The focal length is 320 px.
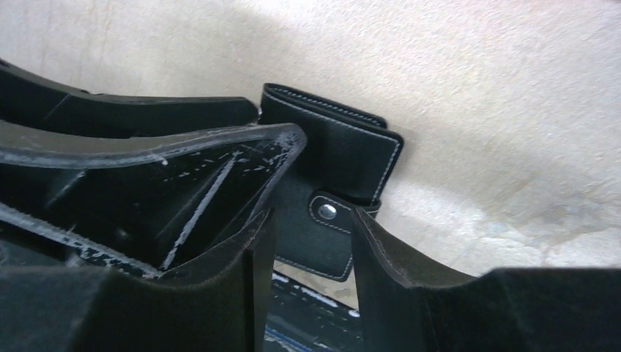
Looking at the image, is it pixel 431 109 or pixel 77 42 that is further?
pixel 77 42

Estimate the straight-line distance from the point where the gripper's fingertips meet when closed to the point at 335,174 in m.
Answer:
0.033

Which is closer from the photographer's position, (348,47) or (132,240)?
(132,240)

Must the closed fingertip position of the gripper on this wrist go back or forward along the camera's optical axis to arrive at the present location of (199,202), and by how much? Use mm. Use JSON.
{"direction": "back", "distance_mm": 27}

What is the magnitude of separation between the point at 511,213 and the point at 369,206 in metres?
0.075

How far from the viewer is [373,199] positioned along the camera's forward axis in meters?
0.176

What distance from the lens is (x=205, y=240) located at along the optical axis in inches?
5.13

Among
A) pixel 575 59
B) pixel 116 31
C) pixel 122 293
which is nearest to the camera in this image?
pixel 122 293

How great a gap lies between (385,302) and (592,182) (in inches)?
5.48

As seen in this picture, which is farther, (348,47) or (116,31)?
(116,31)

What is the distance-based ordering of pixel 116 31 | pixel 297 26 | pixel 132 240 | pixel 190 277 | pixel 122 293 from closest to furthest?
pixel 122 293 → pixel 190 277 → pixel 132 240 → pixel 297 26 → pixel 116 31

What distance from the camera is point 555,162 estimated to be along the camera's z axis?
151 millimetres

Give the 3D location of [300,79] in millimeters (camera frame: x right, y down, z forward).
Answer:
(-9, -56, 175)

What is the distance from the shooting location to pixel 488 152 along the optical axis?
0.159 metres

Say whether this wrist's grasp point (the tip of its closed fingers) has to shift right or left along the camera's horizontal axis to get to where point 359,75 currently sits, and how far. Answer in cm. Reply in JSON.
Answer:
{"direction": "right", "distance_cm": 2.4}

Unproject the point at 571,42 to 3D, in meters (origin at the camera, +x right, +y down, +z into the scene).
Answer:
(0.106, -0.058, 0.131)

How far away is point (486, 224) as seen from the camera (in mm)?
175

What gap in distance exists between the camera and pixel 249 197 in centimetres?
13.7

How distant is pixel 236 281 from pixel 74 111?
0.394 ft

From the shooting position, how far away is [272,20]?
0.548 feet

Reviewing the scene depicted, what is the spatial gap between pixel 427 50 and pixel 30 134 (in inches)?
6.04

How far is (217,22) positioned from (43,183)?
0.128 meters

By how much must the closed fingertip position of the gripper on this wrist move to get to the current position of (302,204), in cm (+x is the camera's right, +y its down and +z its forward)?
(-0.7, -0.2, 3.7)

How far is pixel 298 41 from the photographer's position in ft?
0.548

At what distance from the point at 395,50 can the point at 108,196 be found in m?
0.136

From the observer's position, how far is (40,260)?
9.4 cm

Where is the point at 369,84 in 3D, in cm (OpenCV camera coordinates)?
(2.7, -5.0, 16.4)
